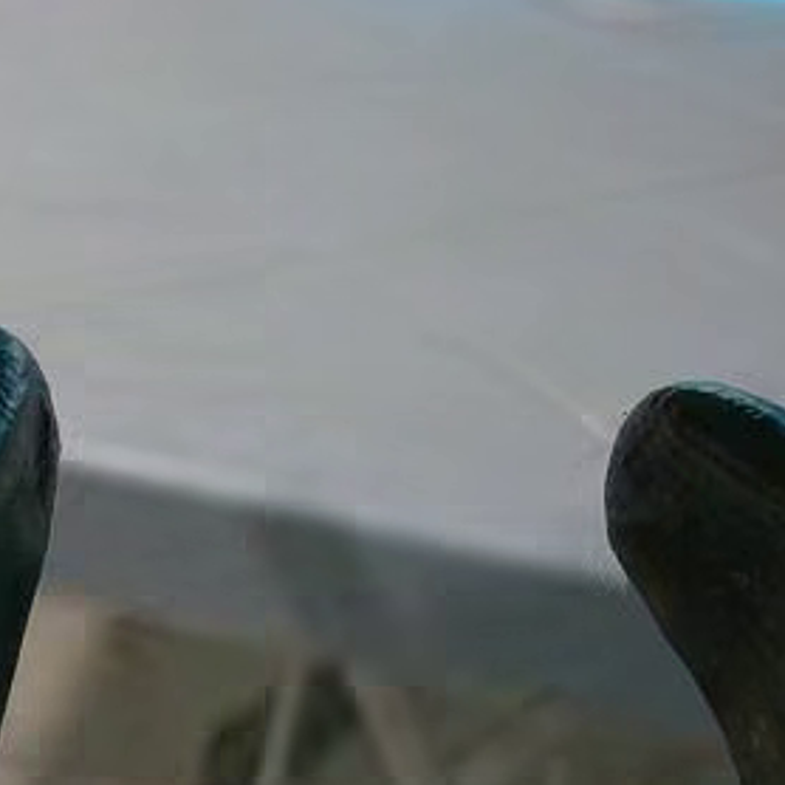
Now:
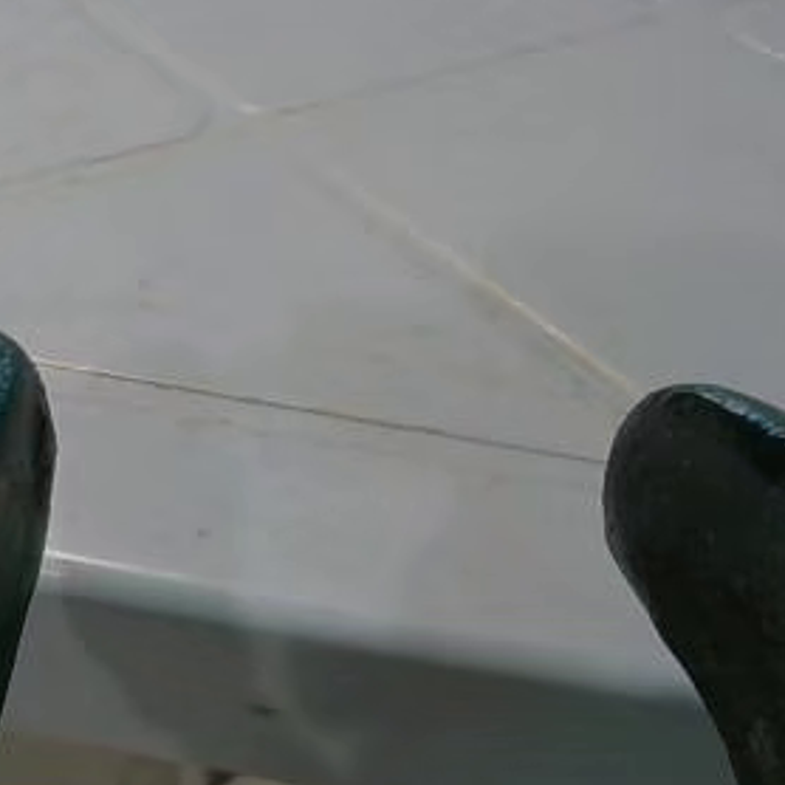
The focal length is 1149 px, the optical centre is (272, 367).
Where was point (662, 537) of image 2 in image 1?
on the gripper
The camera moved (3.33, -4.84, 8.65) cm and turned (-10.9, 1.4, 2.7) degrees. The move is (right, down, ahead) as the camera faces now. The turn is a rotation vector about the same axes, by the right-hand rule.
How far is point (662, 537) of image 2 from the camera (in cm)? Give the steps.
Same point in image 1: it moves with the camera, so can't triangulate
Estimated depth ≈ 10.0 cm
